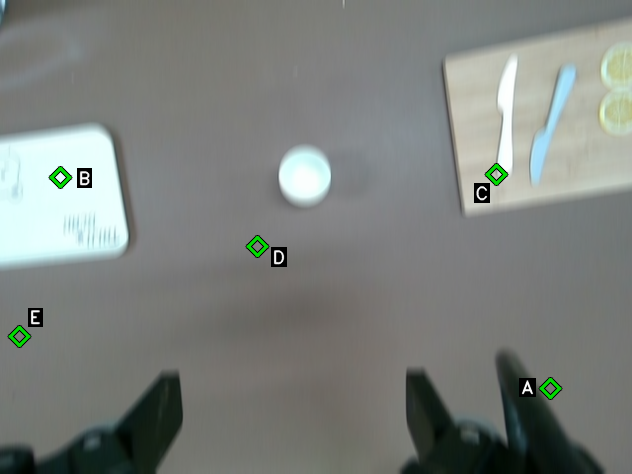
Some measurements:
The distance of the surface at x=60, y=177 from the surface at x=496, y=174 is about 73.6 centimetres.
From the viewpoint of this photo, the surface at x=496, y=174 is 59.2 centimetres away.
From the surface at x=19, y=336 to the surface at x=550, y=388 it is 96.6 centimetres.
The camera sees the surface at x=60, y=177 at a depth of 66.6 centimetres.
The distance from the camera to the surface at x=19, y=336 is 71.8 centimetres.
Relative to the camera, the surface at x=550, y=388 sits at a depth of 64.1 centimetres.
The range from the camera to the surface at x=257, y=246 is 65.4 centimetres.
